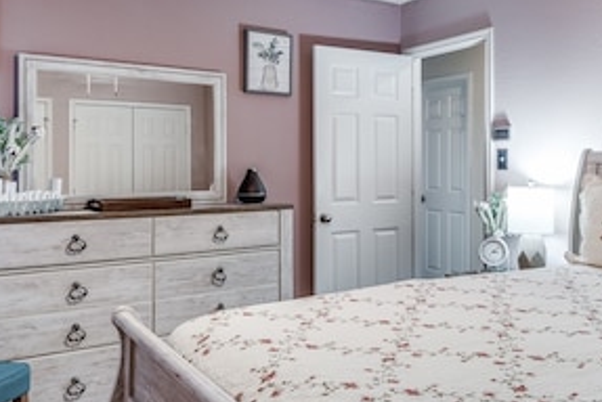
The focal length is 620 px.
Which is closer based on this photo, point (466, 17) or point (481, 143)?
point (466, 17)

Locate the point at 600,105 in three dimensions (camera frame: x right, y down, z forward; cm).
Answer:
(159, -51, 310)

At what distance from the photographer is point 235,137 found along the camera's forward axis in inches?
157

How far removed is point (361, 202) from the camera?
4.34 meters

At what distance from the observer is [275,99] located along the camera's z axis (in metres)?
4.10

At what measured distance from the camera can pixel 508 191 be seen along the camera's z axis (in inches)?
131

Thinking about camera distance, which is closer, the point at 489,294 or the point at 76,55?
the point at 489,294

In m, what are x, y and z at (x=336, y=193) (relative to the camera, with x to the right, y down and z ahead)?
(0.26, -0.06, 4.25)

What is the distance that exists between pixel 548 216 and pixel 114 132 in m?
2.43

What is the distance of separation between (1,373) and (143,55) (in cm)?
187

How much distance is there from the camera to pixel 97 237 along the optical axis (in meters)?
3.14

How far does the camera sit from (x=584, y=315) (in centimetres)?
180

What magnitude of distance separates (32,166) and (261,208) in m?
1.18

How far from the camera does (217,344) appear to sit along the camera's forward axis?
5.38ft

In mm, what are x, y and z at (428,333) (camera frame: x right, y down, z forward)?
(347, 350, 1646)

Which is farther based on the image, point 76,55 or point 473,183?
point 473,183

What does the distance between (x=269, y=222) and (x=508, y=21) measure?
1.90 m

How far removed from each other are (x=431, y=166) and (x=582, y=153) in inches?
101

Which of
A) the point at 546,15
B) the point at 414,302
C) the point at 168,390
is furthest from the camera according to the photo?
the point at 546,15

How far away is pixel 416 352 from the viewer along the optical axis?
4.87ft

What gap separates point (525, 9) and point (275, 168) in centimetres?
186

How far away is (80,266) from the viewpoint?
3.12m

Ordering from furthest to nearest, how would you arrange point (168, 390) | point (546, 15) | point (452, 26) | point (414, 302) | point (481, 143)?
point (481, 143) > point (452, 26) > point (546, 15) > point (414, 302) > point (168, 390)
